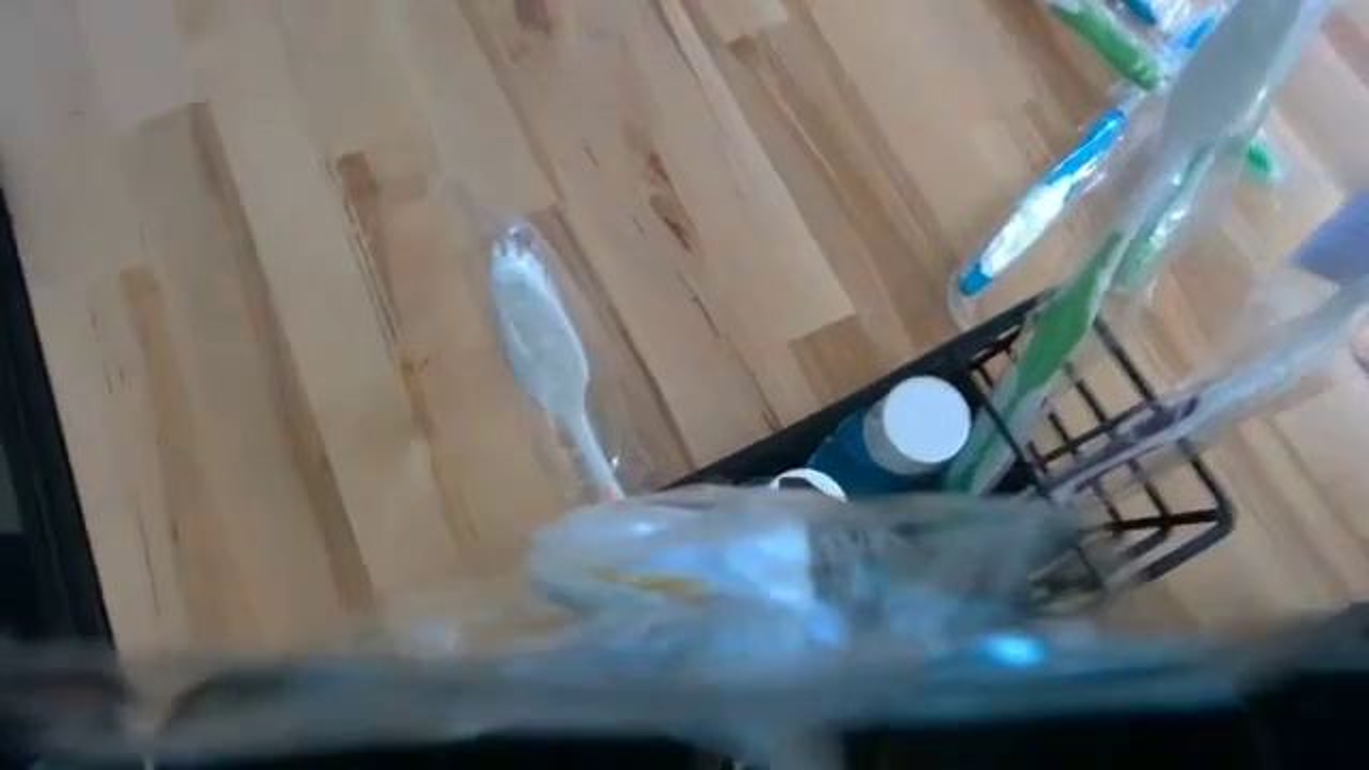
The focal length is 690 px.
In the real world, how wide is the white cap located at (920, 418)? Tell me briefly.
Close to 0.026 m.
